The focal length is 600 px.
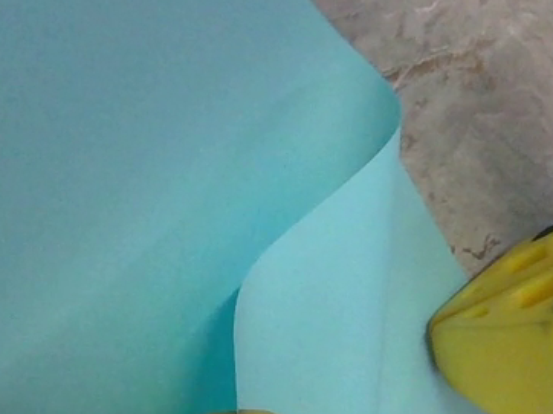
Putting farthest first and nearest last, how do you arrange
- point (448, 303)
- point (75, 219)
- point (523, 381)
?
1. point (448, 303)
2. point (523, 381)
3. point (75, 219)

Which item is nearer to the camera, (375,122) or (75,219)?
(75,219)

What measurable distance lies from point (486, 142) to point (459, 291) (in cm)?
4.2

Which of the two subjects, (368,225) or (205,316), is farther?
(368,225)

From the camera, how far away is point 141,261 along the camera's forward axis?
10.2cm

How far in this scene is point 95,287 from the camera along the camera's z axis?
97mm

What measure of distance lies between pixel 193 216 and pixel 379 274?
0.161 feet

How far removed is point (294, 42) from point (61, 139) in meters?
0.055

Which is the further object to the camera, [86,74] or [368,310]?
[368,310]

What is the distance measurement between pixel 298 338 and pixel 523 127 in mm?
101

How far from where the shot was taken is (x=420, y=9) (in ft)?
0.500

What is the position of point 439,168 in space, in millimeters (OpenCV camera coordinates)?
(40, -9, 155)

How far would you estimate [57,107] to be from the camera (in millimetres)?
94

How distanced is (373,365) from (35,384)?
2.90 inches

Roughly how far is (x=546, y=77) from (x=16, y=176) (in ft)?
0.526

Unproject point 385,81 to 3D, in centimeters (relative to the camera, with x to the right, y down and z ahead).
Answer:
(2.5, -2.9, 14.3)

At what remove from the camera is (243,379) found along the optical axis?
11.3 centimetres

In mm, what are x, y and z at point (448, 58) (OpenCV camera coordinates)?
(44, -38, 158)

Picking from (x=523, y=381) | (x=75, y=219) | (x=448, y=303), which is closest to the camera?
(x=75, y=219)

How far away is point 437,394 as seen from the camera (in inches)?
5.90

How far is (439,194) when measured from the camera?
0.506ft

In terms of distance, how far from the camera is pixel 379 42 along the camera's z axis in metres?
0.142

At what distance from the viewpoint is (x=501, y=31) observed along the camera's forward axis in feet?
0.573
